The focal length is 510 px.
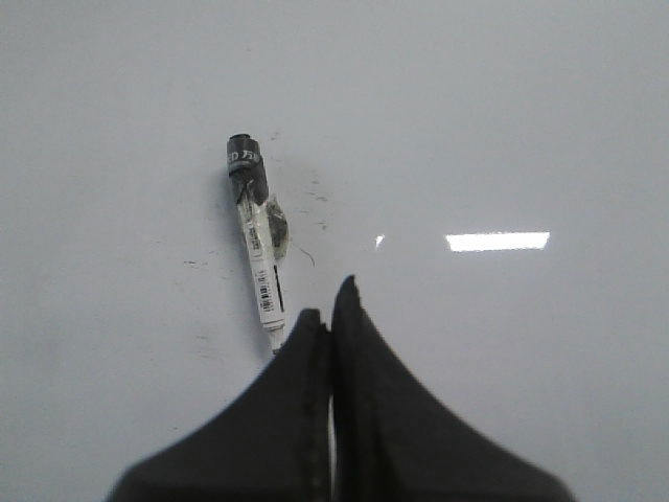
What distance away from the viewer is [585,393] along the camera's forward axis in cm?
31.0

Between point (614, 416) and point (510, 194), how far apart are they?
14.6 cm

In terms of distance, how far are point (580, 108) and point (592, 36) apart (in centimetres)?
5.1

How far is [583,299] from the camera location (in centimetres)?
31.8

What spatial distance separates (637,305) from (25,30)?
0.433m

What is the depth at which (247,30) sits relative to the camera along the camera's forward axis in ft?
1.133

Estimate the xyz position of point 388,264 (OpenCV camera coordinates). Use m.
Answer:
(0.033, 0.023, 0.323)

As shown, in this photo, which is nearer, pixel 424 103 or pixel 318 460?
pixel 318 460

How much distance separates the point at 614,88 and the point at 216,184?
267 mm

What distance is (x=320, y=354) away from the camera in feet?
0.356

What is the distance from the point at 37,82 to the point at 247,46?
5.52 inches

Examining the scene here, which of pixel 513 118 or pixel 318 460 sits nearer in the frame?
pixel 318 460

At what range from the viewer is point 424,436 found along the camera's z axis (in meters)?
0.070

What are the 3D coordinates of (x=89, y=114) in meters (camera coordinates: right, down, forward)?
(-0.161, -0.074, 0.338)

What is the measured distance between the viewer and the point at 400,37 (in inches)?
13.54

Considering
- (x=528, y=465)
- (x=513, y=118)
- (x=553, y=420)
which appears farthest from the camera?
(x=513, y=118)

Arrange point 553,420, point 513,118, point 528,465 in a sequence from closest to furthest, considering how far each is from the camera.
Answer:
1. point 528,465
2. point 553,420
3. point 513,118

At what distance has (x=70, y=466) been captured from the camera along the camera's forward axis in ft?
1.004

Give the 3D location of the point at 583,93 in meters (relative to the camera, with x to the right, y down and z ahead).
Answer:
(0.162, -0.088, 0.338)

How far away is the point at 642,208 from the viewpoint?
326mm

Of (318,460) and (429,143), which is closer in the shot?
(318,460)

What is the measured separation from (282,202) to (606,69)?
0.230m

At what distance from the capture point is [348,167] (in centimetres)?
33.2
